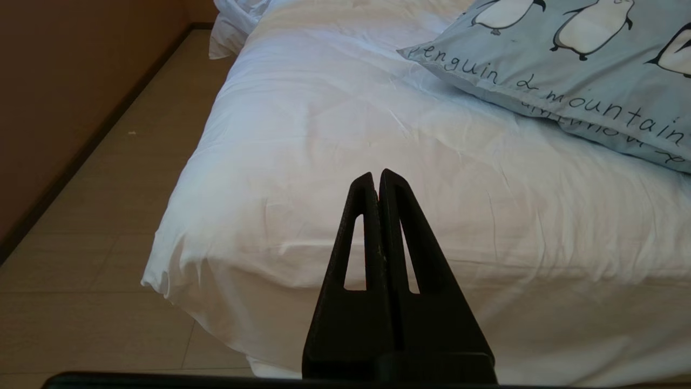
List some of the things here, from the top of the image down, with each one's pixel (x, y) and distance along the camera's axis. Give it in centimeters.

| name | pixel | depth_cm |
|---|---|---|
| blue penguin pillow | [615, 74] | 42.9 |
| white bed | [571, 256] | 37.6 |

